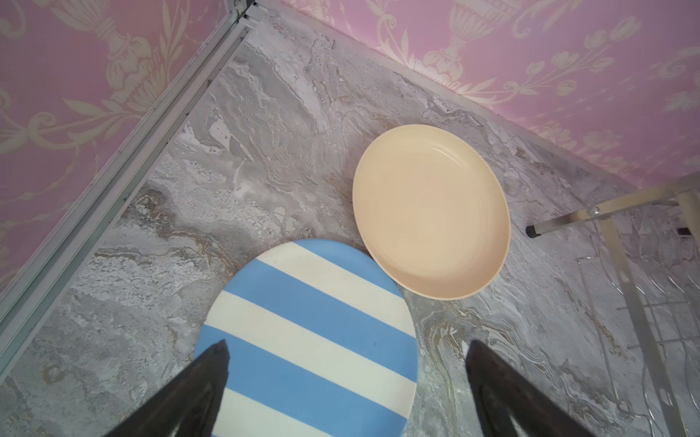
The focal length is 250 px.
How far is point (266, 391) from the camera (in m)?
0.21
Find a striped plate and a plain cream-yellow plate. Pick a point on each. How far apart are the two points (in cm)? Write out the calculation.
Striped plate: at (310, 321), depth ~ 24.0 cm
Plain cream-yellow plate: at (431, 212), depth ~ 30.8 cm
Difference in the image plane ~ 17.2 cm
Depth difference = 30.8 - 24.0 = 6.8 cm
Straight-line distance = sqrt(difference in the image plane**2 + depth difference**2) = sqrt(17.2**2 + 6.8**2) = 18.5 cm
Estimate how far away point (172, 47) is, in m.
0.31
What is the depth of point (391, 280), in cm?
26.2
